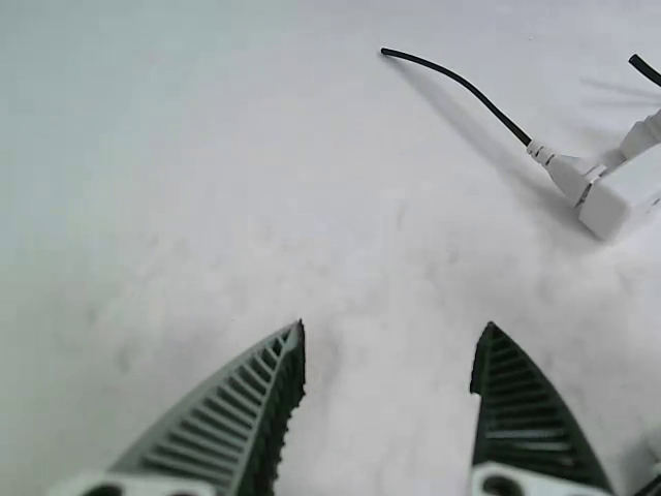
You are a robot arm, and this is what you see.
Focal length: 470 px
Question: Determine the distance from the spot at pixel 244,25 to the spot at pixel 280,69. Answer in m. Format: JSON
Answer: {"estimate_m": 0.063}

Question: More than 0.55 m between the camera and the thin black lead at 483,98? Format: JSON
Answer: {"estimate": false}

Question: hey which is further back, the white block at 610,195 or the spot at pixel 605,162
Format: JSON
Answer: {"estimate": "spot at pixel 605,162"}

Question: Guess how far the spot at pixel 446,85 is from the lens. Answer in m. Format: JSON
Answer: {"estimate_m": 0.298}

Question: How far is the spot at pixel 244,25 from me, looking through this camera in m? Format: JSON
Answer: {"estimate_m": 0.345}

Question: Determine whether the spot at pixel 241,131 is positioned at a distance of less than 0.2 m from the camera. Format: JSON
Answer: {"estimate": false}

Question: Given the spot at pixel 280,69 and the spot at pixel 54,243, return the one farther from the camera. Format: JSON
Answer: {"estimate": "spot at pixel 280,69"}

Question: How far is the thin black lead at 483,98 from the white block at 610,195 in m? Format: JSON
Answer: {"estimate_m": 0.094}

